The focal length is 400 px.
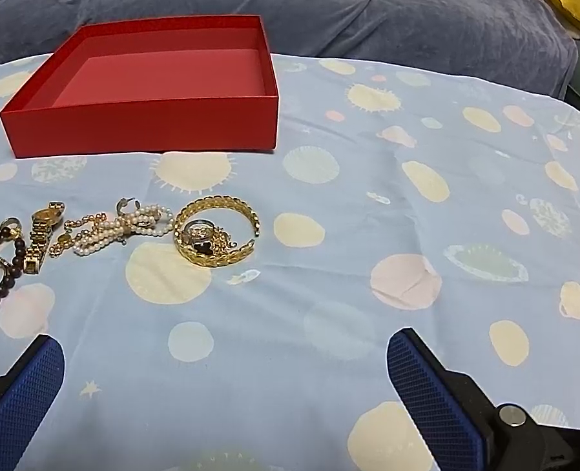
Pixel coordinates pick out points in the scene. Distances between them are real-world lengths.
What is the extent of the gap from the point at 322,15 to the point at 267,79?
59.3cm

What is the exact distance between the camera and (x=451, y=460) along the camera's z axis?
0.246ft

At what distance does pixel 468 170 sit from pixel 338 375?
0.246 meters

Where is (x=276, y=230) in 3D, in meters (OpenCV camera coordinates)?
(-0.009, -0.004, 0.268)

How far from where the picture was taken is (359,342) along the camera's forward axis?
21.7 centimetres

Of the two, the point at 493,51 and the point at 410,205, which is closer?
the point at 410,205

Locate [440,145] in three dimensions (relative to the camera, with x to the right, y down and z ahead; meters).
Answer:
(0.153, -0.087, 0.372)

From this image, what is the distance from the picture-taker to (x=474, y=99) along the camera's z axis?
1.519 ft

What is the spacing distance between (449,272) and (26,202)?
0.316m

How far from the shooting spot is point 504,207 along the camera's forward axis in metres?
0.318

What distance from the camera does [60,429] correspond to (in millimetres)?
155

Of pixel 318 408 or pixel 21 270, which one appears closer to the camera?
pixel 318 408

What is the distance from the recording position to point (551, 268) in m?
0.274

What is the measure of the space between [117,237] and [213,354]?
106mm

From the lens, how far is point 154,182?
0.288 metres

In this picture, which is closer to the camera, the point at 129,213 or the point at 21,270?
the point at 21,270

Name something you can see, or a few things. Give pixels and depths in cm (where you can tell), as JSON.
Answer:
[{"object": "empty red box", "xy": [144, 108], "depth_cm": 28.1}, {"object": "pearl strand", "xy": [118, 229]}, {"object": "gold watch", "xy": [39, 233], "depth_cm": 23.2}, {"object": "gold bangle", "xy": [214, 233]}]

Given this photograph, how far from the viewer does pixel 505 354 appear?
0.714 ft
